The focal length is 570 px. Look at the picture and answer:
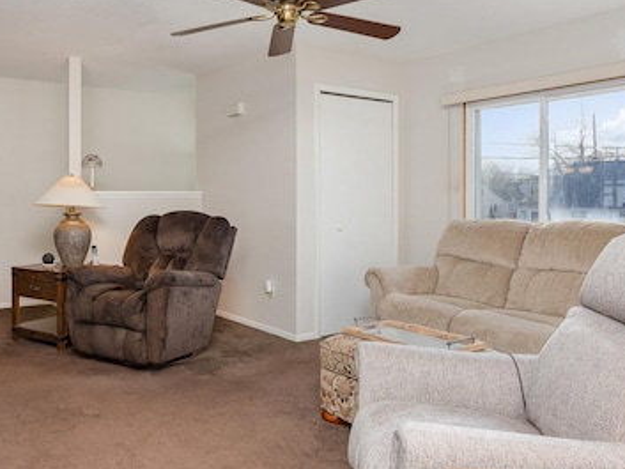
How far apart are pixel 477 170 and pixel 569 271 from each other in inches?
54.2

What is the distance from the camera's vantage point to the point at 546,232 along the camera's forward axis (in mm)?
3865

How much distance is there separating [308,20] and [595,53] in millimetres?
2199

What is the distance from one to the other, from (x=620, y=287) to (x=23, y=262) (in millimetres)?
5230

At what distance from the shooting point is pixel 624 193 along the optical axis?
13.2ft

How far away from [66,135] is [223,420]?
13.3 ft

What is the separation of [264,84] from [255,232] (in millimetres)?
1232

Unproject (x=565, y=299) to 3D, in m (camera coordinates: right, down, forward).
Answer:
(1.42, 0.37, 3.56)

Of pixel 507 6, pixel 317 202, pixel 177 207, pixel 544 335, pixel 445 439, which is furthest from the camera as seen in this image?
pixel 177 207

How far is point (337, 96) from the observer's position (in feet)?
15.3

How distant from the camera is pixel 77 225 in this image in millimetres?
4180

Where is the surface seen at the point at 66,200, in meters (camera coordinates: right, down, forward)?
(-1.87, -0.25, 4.12)

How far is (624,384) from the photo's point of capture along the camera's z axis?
4.82 feet

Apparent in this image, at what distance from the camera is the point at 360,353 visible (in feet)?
6.32

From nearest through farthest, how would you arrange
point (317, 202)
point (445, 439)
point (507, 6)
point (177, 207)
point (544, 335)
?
point (445, 439) < point (544, 335) < point (507, 6) < point (317, 202) < point (177, 207)

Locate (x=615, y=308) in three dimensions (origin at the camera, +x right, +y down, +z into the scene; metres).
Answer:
(0.81, 0.20, 1.71)

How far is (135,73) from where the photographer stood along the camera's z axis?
17.0ft

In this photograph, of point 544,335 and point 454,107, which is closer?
point 544,335

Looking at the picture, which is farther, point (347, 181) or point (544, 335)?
point (347, 181)

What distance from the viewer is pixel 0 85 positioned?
204 inches

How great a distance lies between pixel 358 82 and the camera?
15.7ft

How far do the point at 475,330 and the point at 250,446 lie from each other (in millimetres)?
1456

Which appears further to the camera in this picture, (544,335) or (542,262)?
(542,262)
